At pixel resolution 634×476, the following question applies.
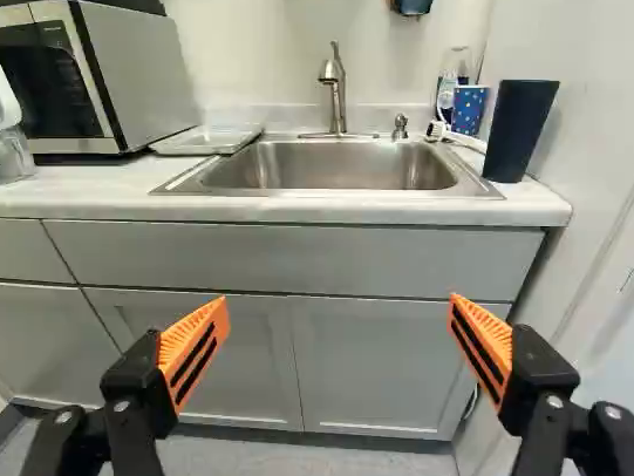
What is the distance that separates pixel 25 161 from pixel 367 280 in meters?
0.797

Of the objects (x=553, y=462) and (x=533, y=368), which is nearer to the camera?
(x=553, y=462)

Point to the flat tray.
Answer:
(210, 138)

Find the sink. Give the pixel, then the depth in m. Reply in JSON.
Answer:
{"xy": [335, 165], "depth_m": 0.885}

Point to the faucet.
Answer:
(333, 88)

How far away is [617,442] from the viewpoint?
81 millimetres

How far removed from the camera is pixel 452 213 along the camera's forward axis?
442 millimetres

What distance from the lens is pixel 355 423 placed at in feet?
2.697

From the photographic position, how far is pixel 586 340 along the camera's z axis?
1.286 ft

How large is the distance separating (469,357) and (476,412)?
0.778m

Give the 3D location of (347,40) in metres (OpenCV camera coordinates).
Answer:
(0.094, -0.604, 0.849)

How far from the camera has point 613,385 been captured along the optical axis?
1.275ft

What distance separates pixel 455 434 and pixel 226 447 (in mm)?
710

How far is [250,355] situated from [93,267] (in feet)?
1.277

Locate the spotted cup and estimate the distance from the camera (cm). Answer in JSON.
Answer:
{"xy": [468, 108], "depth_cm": 73.9}

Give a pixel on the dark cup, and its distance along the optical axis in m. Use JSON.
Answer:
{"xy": [520, 123], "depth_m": 0.446}

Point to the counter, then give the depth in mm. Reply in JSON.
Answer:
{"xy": [90, 194], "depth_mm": 549}

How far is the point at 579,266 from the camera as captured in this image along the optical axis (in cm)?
40.1

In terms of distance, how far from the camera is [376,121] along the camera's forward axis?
931 mm

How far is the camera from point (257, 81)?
37.07 inches

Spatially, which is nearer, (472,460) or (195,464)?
(472,460)

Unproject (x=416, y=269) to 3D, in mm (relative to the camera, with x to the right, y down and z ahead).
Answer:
(184, 58, 502)

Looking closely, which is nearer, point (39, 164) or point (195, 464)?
point (39, 164)
